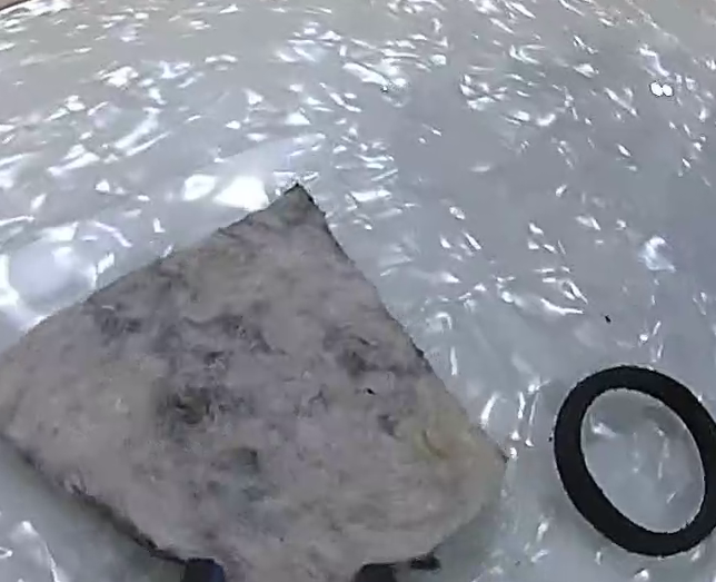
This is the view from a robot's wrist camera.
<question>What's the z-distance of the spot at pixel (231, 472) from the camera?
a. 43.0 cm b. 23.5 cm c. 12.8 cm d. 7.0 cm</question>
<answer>c.</answer>
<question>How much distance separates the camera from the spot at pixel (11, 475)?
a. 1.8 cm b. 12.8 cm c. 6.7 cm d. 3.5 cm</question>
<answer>b.</answer>
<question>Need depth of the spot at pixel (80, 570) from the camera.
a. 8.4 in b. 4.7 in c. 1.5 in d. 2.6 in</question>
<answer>b.</answer>
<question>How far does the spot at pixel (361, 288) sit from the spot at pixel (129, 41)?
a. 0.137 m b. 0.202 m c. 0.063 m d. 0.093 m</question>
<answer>a.</answer>
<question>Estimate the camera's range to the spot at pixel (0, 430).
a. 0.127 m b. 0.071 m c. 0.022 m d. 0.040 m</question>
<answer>a.</answer>
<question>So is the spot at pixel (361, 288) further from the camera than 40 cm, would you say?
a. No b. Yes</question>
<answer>a.</answer>
